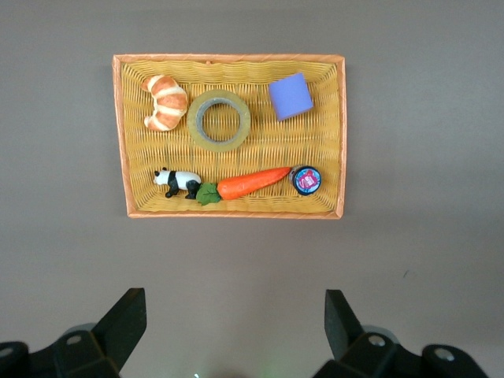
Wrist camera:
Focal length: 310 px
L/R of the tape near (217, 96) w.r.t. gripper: left
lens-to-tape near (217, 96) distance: 54 centimeters
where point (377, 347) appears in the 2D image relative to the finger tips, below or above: below
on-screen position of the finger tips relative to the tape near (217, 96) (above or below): below
